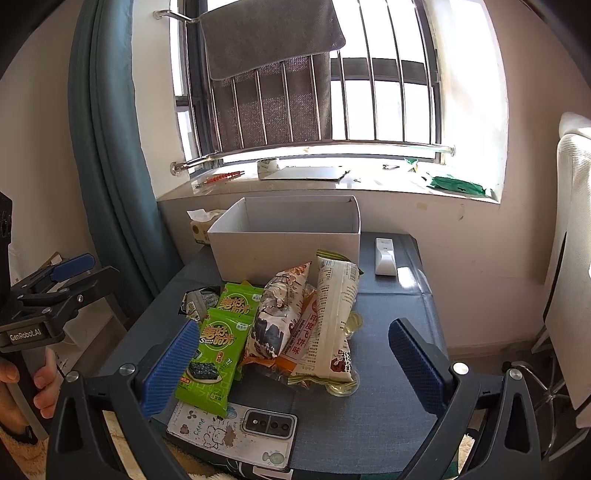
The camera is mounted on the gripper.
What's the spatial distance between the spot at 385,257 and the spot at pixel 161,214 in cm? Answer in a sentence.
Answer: I'd say 78.6cm.
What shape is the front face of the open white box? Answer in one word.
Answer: Rectangular
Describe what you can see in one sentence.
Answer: Several snack packets, an open white box and a phone in a patterned case sit on a grey table in front of a barred window, with black and blue gripper fingers in the foreground.
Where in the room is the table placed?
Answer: In front of a window
